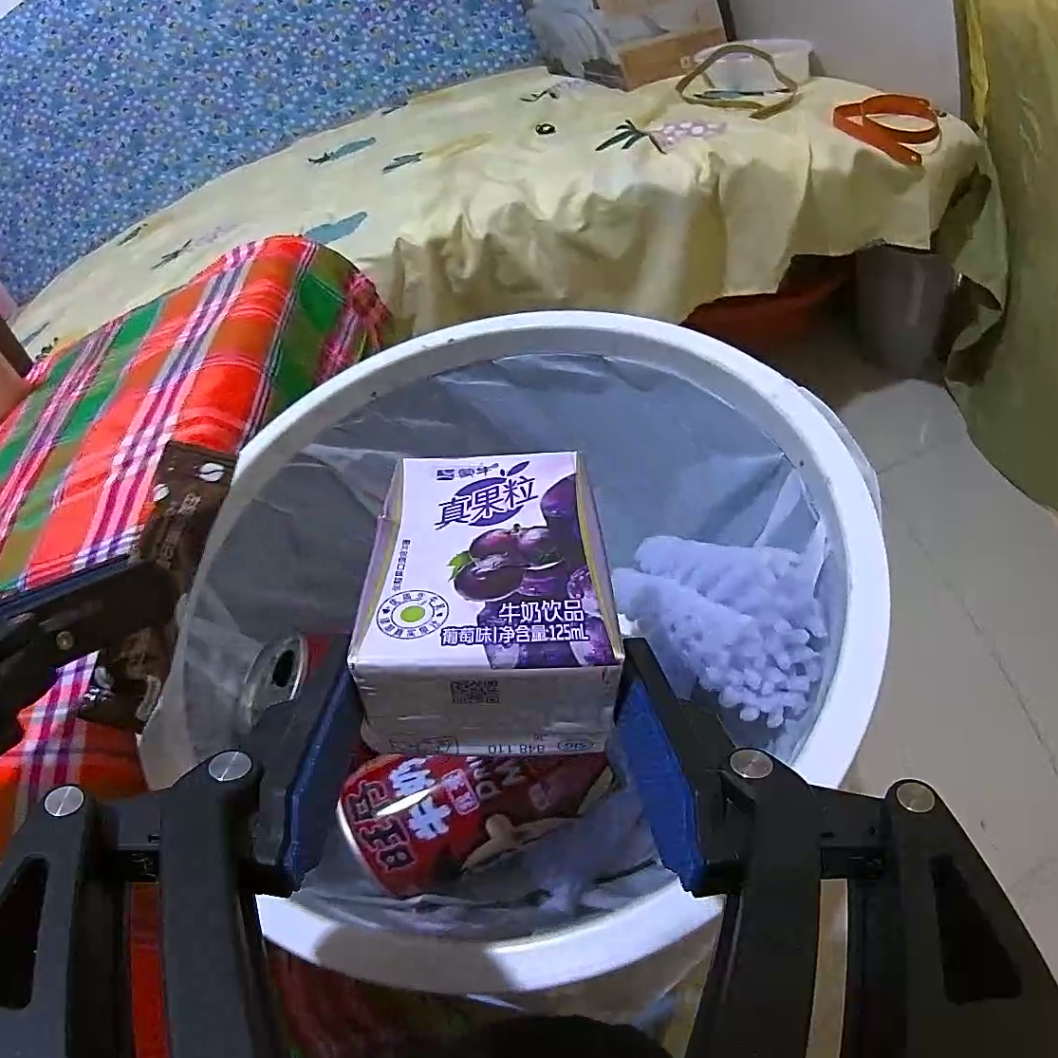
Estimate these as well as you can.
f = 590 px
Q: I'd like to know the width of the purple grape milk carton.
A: 4.9 cm, roughly.
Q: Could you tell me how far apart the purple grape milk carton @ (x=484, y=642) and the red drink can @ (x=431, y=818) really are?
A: Roughly 8.6 cm in a straight line.
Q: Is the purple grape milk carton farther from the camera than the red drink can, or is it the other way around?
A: The red drink can lies farther out.
